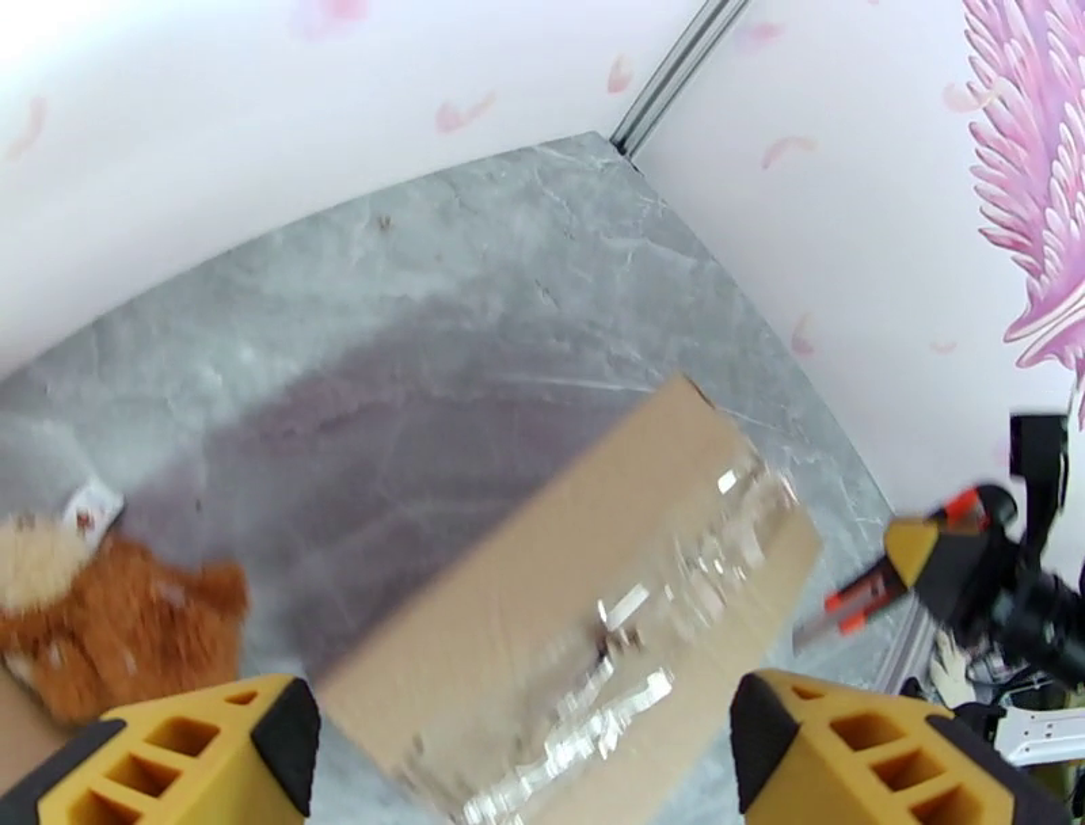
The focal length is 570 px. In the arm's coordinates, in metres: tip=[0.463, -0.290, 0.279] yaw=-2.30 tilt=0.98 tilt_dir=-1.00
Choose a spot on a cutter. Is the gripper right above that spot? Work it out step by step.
Cutter: pixel (864, 607)
Spot straight below the gripper: (418, 690)
Error right in the image ≈ 0.273 m
Error up in the image ≈ 0.031 m
Image right, in the arm's axes = (cos(yaw), sin(yaw)) = (cos(-2.30), sin(-2.30)) = (-0.666, -0.746)
Image up, in the arm's axes = (-sin(yaw), cos(yaw)) = (0.746, -0.666)
Move = error right * image right + error up * image up = 0.273 * (-0.666, -0.746) + 0.031 * (0.746, -0.666) = (-0.159, -0.224) m
Goal = tip + move = (0.463, -0.290) + (-0.159, -0.224) = (0.304, -0.514) m
Length of the move = sqrt((-0.159)^2 + (-0.224)^2) = 0.275 m
Lined up (within 0.02 m)? 0.275 >= 0.02, so no
